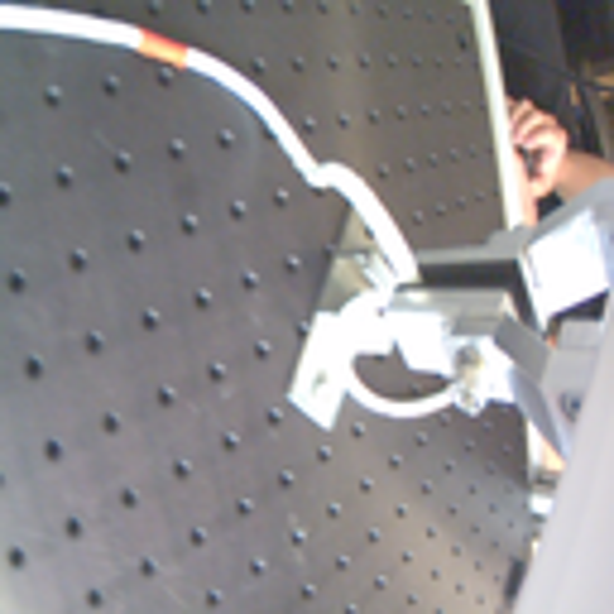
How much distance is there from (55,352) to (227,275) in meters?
0.078

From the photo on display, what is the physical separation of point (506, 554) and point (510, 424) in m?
0.080

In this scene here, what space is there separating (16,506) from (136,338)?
0.068 metres

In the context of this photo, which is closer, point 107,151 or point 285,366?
point 107,151

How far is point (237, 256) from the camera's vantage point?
0.221 metres

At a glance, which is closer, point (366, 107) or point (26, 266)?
point (26, 266)

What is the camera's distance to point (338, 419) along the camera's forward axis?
25.5cm

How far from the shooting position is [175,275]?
203 millimetres

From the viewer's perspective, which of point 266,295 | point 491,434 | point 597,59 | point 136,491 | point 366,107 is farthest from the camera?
point 597,59

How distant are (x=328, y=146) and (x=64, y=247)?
0.452 feet

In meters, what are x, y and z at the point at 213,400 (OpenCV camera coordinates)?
(-0.038, 0.030, 0.212)

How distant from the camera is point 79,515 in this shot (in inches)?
6.88

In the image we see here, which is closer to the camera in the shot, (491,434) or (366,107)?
(366,107)

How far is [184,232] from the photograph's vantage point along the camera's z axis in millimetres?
205

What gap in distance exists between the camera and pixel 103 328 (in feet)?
0.601

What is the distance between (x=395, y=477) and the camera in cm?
28.2

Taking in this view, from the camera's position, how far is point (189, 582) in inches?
7.98

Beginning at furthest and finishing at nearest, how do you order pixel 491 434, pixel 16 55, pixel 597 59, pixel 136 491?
pixel 597 59 > pixel 491 434 > pixel 136 491 > pixel 16 55

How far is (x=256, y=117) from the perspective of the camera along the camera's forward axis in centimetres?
22.8

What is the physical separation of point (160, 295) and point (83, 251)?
34 millimetres

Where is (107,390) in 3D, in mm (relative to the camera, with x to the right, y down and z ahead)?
(-75, 25, 184)

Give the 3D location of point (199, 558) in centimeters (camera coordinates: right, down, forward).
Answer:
(-4.5, 8.2, 20.6)

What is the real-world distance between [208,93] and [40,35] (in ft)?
0.246
